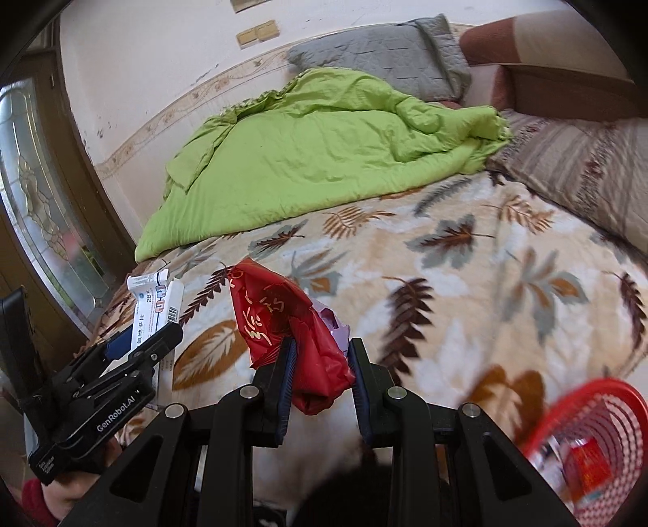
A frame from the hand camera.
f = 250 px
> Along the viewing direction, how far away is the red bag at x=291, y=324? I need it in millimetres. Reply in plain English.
Estimated at 118 millimetres.
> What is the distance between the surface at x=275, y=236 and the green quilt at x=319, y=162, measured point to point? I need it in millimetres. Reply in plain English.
Close to 258 millimetres.
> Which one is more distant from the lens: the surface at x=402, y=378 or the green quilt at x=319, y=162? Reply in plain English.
The farther one is the green quilt at x=319, y=162.
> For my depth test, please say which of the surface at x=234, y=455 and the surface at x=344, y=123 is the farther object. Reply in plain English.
the surface at x=344, y=123
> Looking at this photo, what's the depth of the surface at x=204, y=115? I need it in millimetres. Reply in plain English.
Estimated at 821 millimetres.
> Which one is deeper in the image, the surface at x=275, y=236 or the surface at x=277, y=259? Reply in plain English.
It's the surface at x=275, y=236.
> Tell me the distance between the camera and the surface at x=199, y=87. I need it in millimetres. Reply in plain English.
The surface at x=199, y=87 sits about 736 millimetres away.
